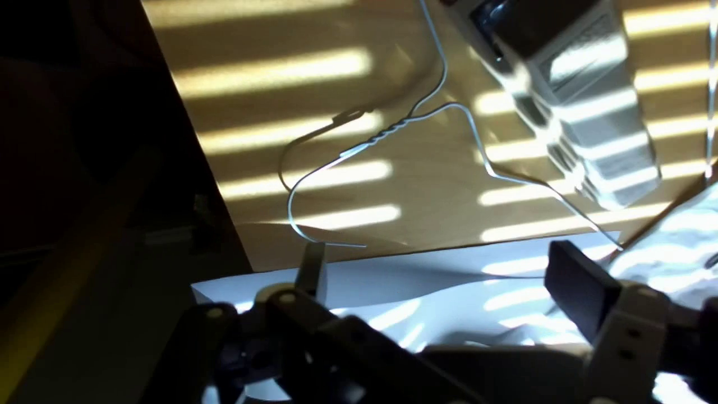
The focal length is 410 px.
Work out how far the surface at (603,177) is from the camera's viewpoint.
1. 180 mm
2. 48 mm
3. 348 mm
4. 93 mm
1
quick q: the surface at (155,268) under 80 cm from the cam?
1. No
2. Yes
1
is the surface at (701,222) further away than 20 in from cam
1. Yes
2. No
2
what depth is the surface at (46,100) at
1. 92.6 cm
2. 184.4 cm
1
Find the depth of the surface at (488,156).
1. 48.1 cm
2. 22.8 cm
2
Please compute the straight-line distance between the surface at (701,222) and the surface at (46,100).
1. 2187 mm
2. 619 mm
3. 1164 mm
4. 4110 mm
3
